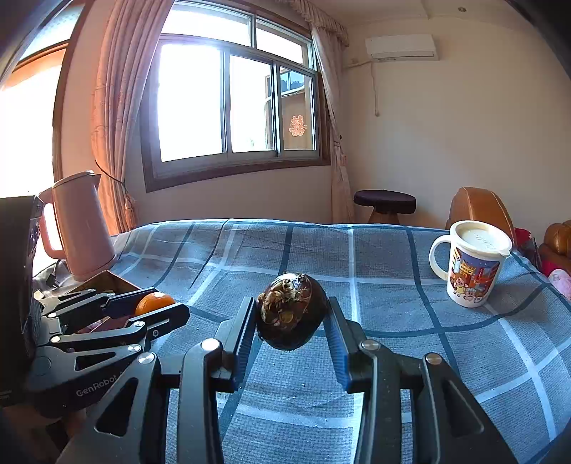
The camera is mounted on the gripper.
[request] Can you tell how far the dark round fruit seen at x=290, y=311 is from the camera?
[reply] The dark round fruit seen at x=290, y=311 is at a depth of 0.101 m.
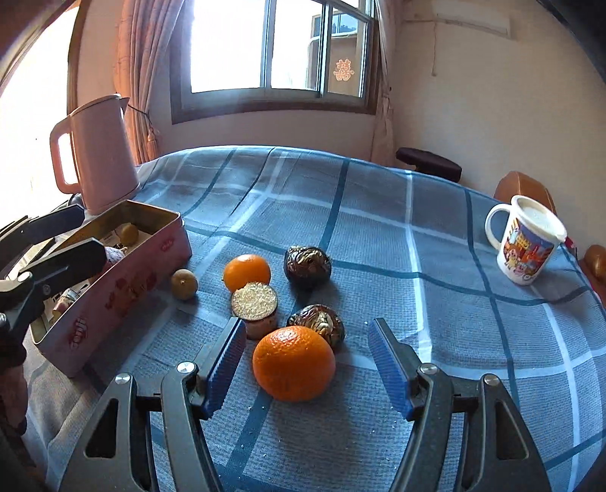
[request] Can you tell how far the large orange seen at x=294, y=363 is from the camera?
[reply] The large orange seen at x=294, y=363 is at a depth of 0.110 m.
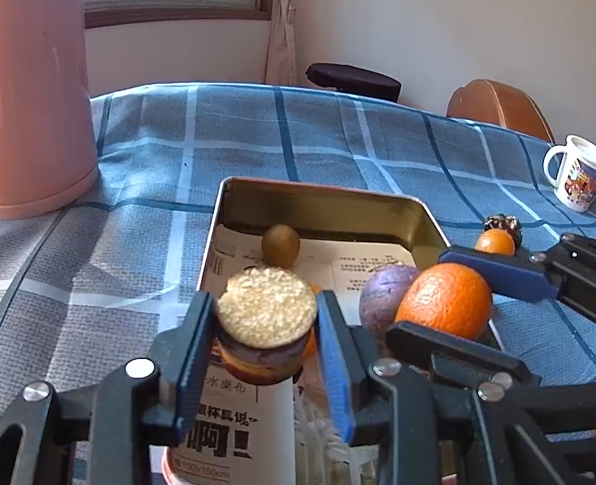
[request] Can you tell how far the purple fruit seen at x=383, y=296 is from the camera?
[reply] The purple fruit seen at x=383, y=296 is at a depth of 0.177 m.
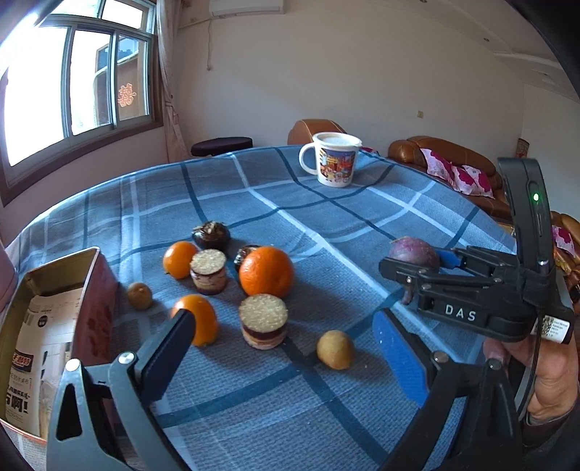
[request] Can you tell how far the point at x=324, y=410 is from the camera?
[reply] The point at x=324, y=410 is at a depth of 0.114 m.
